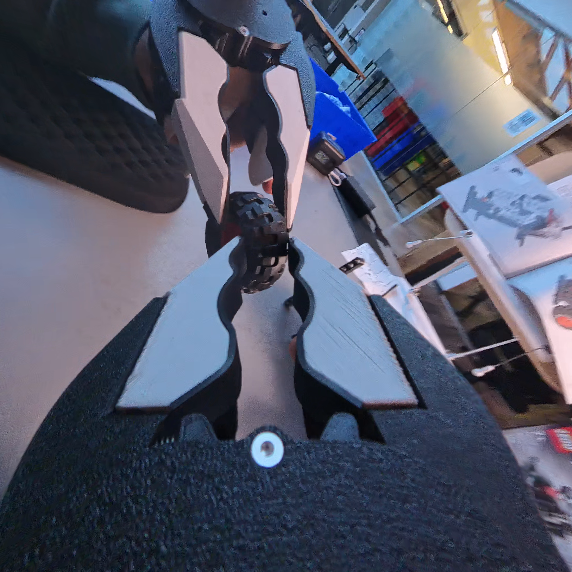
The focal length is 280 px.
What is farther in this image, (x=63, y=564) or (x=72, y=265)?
(x=72, y=265)

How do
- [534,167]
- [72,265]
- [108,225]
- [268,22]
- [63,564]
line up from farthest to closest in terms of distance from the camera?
1. [534,167]
2. [108,225]
3. [72,265]
4. [268,22]
5. [63,564]

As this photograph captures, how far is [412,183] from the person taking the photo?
15.574ft

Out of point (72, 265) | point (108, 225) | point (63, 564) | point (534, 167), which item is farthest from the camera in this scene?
point (534, 167)

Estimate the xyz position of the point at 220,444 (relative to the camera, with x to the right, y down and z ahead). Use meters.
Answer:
(-0.012, 0.029, 0.054)

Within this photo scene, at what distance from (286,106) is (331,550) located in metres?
0.18

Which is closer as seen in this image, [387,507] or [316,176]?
[387,507]

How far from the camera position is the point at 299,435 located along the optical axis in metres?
0.26

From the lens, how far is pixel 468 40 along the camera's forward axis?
394.2 centimetres

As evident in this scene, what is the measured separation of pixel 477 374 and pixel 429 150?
15.951 ft

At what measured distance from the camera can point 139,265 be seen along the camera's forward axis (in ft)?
0.72

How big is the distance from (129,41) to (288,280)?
0.27 metres

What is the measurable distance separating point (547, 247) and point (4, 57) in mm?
654

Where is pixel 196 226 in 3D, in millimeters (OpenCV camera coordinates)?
(-93, -63, 283)

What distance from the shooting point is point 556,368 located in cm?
41.1

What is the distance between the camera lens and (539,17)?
128.28 inches

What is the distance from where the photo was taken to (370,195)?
378.2 centimetres

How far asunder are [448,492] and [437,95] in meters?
5.40

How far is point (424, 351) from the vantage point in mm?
79

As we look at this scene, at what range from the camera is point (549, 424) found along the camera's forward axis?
43.6 cm

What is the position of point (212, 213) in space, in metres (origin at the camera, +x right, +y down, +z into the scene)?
(-0.037, -0.037, 0.139)

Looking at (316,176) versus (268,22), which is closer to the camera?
(268,22)

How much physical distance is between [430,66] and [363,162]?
1666mm
